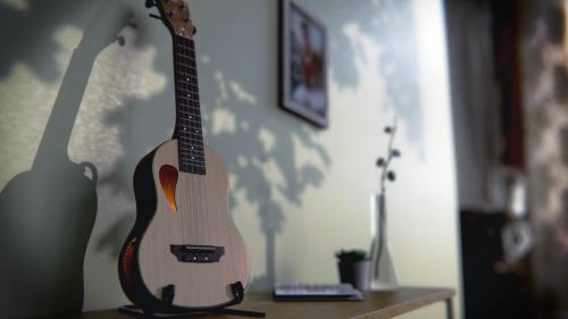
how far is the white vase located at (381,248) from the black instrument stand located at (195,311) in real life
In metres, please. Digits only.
0.77
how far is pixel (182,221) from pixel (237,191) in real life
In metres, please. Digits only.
0.47
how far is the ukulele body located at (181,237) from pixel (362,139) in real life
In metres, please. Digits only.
1.18
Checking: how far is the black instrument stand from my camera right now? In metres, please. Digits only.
1.28
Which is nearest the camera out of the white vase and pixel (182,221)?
pixel (182,221)
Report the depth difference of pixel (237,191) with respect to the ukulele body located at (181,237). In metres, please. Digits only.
0.48
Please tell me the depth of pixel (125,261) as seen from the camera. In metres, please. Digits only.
1.24
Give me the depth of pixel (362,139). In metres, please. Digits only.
2.37
